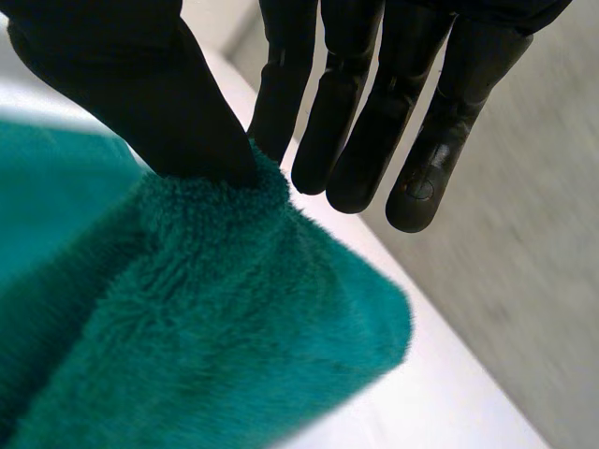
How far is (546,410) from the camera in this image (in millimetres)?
568

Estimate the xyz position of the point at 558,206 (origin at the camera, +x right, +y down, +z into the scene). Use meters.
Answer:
(0.371, -0.022, 0.517)

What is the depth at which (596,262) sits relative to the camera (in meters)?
0.496

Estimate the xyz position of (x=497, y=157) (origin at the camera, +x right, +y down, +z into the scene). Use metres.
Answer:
(0.307, -0.097, 0.559)

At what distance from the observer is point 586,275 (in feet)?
1.655

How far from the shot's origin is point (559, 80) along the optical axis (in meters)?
0.508

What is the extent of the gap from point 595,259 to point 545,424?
0.277 metres

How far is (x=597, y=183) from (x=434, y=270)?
0.270 metres

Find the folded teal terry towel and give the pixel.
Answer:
[207,327]

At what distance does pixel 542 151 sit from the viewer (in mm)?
524

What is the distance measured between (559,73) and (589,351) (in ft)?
1.279

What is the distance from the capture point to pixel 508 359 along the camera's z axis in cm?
59.7

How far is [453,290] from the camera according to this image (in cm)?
64.4

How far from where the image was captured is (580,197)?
0.502 meters

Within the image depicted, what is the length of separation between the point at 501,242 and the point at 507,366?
0.686ft
